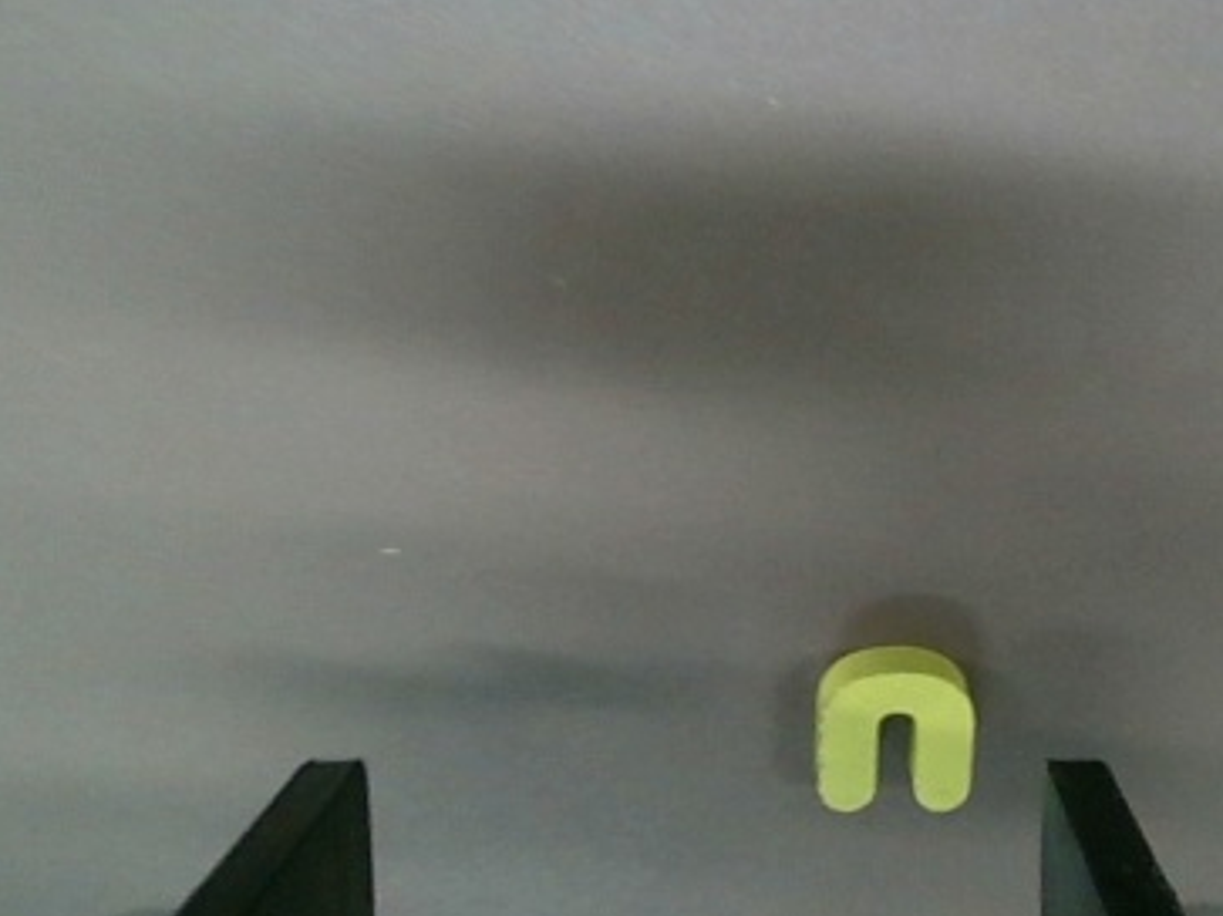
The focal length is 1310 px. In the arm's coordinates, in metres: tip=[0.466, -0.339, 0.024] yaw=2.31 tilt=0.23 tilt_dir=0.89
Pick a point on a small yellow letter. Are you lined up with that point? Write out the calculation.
Small yellow letter: at (881, 681)
Spot straight below the gripper: (711, 651)
Error right in the picture ≈ 0.026 m
Error up in the picture ≈ -0.003 m
Picture right, in the arm's axes = (cos(yaw), sin(yaw)) = (cos(2.31), sin(2.31)) = (-0.674, 0.739)
Picture up, in the arm's axes = (-sin(yaw), cos(yaw)) = (-0.739, -0.674)
Move = error right * picture right + error up * picture up = 0.026 * (-0.674, 0.739) + (-0.003) * (-0.739, -0.674) = (-0.015, 0.021) m
Target = tip + move = (0.466, -0.339) + (-0.015, 0.021) = (0.451, -0.318) m
Length of the move = sqrt((-0.015)^2 + 0.021^2) = 0.026 m
Lined up (within 0.02 m)? 0.026 >= 0.02, so no
